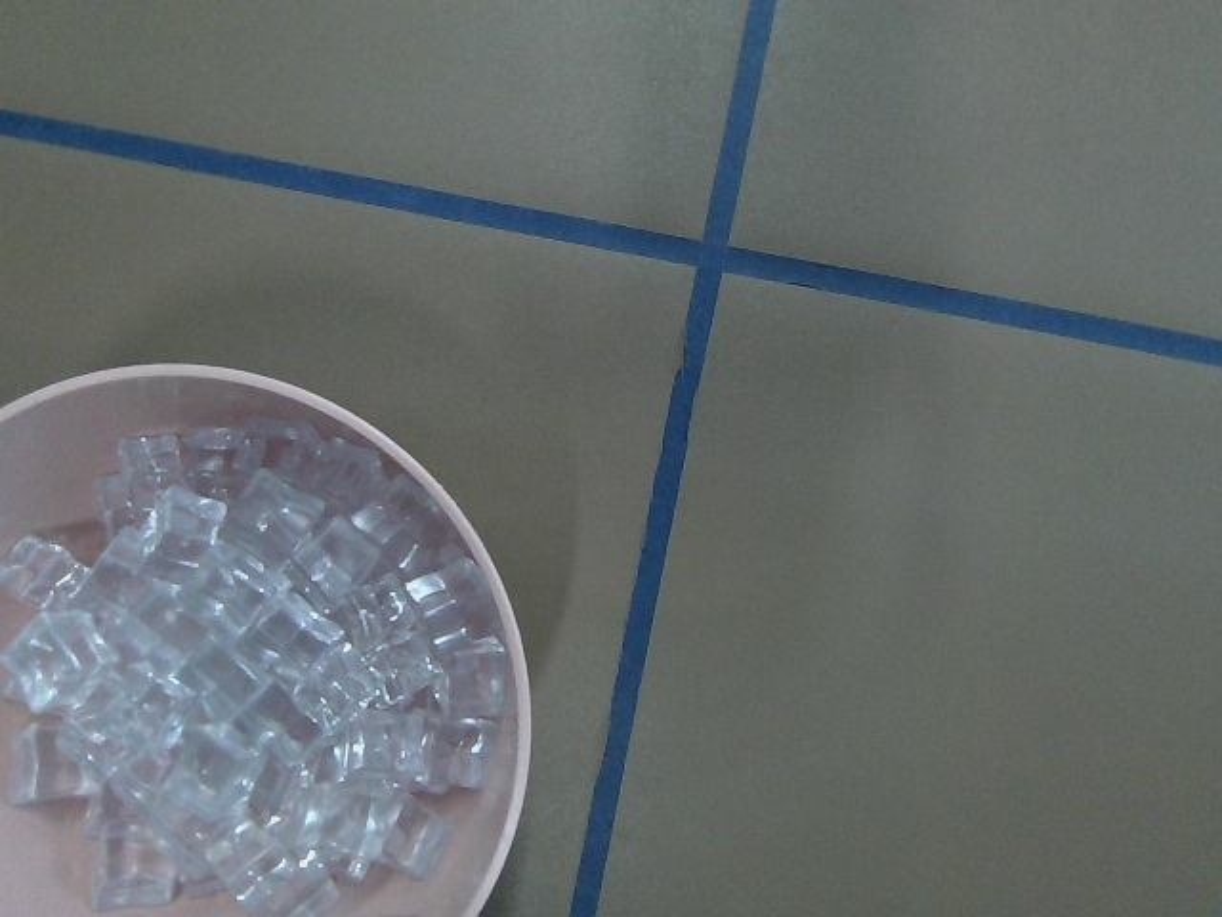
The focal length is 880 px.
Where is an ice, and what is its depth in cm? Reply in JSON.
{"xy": [44, 774], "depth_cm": 29.3}
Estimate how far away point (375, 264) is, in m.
0.340
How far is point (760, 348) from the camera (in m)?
0.338
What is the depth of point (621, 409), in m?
0.339
